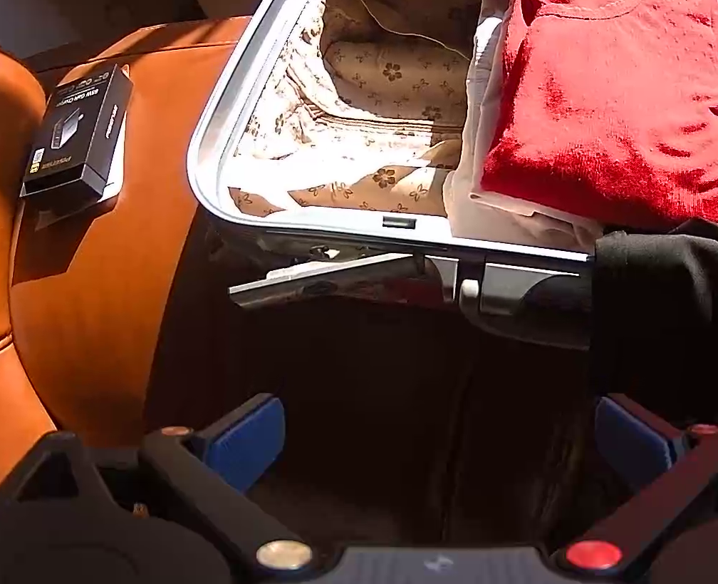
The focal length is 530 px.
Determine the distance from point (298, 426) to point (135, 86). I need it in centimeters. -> 41.0 centimeters
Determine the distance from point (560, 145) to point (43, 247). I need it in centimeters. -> 50.5 centimeters
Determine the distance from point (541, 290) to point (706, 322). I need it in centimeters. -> 8.2 centimeters
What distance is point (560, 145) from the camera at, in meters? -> 0.256 meters
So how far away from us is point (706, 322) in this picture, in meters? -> 0.208 meters
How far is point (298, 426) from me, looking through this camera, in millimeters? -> 422 millimeters
